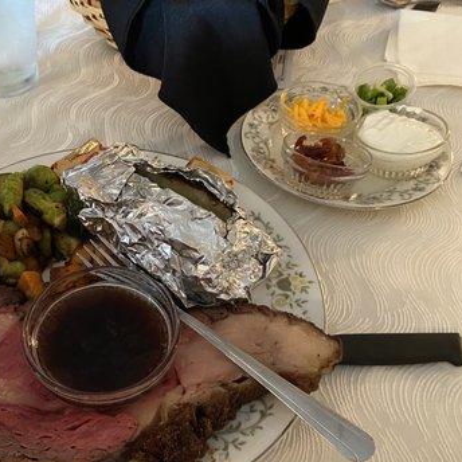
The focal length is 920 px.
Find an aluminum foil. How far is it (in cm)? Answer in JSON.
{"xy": [173, 226], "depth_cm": 58.3}
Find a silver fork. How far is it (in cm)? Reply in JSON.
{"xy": [257, 371], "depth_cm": 52.2}
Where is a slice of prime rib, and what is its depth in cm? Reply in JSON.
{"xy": [79, 441], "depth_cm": 51.3}
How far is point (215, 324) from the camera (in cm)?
56.5
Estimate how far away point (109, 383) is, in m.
0.54
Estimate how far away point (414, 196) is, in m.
0.65
